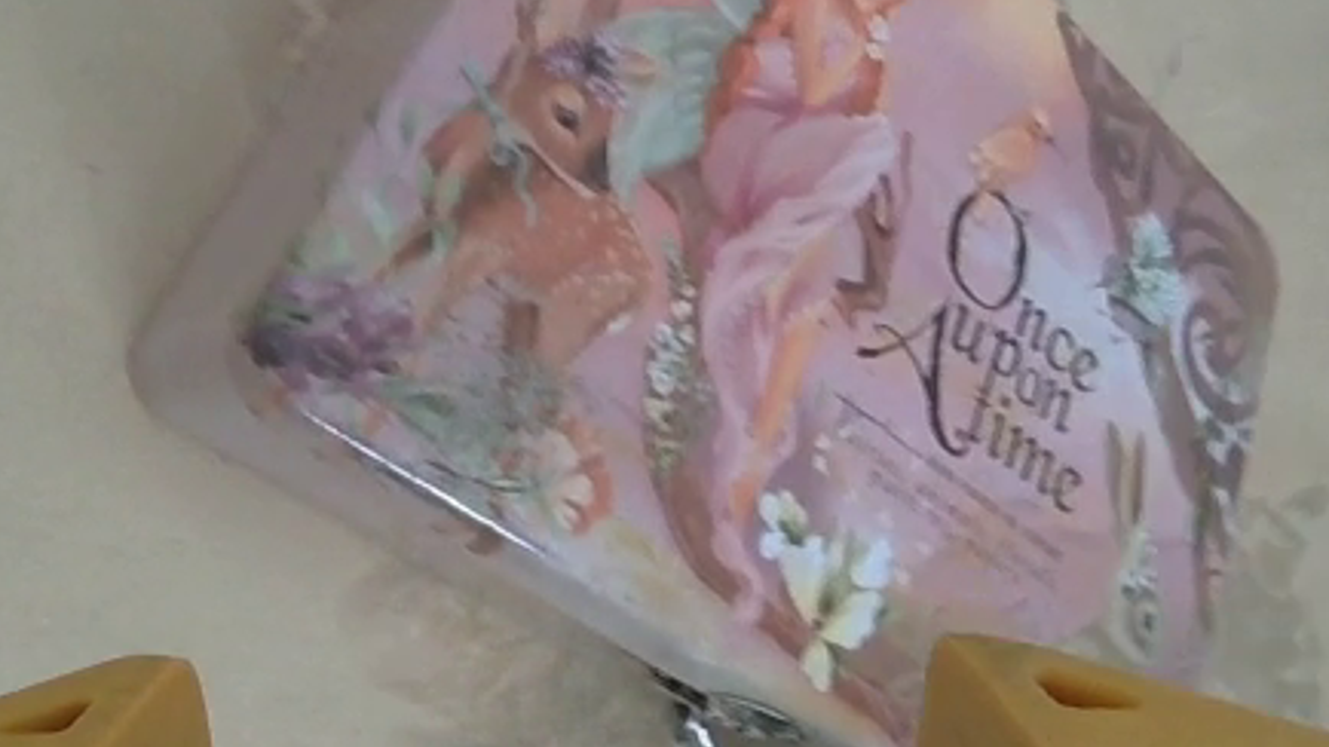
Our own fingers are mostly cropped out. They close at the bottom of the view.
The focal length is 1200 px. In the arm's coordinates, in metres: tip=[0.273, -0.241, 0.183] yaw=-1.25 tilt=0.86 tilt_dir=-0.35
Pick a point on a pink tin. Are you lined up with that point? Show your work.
Pink tin: pixel (702, 258)
Spot straight below the gripper: (59, 581)
Offset right in the image: about 0.087 m
Offset up in the image: about 0.059 m
Image right, in the arm's axes = (cos(yaw), sin(yaw)) = (cos(-1.25), sin(-1.25)) = (0.315, -0.949)
Image up, in the arm's axes = (-sin(yaw), cos(yaw)) = (0.949, 0.315)
Move = offset right * image right + offset up * image up = 0.087 * (0.315, -0.949) + 0.059 * (0.949, 0.315) = (0.083, -0.064) m
Target = tip + move = (0.273, -0.241) + (0.083, -0.064) = (0.356, -0.305) m
Length of the move = sqrt(0.083^2 + (-0.064)^2) = 0.105 m
Lined up (within 0.02 m)? 0.105 >= 0.02, so no
